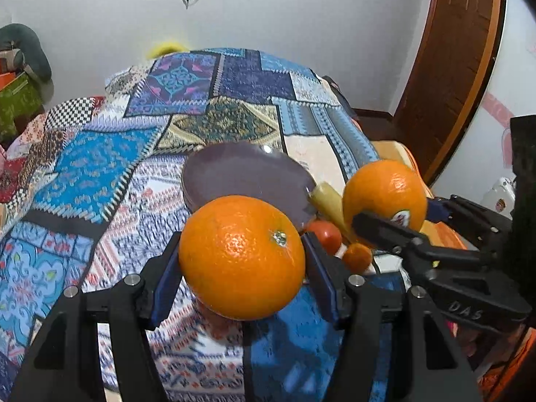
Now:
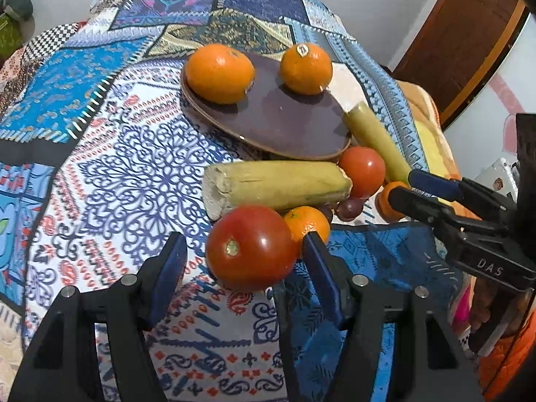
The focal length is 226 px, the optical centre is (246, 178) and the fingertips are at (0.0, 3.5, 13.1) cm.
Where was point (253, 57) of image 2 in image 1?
[241, 147]
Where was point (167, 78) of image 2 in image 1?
[173, 174]
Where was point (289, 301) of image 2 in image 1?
[252, 333]
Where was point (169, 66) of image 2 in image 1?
[174, 162]
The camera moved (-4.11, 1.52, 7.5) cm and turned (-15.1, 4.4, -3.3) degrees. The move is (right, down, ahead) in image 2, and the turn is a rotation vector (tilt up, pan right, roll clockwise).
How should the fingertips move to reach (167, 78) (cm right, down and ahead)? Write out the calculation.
Same point in image 1: (173, 174)
Lens distortion: too large to triangulate
Estimated depth: about 21.7 cm
Right of the camera: about -8.5 cm
Down from the camera: about -10.8 cm
From the fingertips = (right, down, depth) - fingertips = (-8.5, -10.8, 21.7) - (0.0, 3.5, 13.1) = (-8.5, -14.3, 8.6) cm
Would the fingertips close on that exact spot? no
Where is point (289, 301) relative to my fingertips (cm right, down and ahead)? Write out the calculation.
Same point in image 1: (252, 333)
Lens distortion: too large to triangulate
Estimated depth: about 12.1 cm
Right of the camera: about 2.6 cm
Down from the camera: about 7.5 cm
From the fingertips = (right, down, depth) - fingertips = (2.6, 7.5, 12.1) - (0.0, 3.5, 13.1) = (2.6, 4.0, -1.0) cm
Would the fingertips close on that exact spot? no
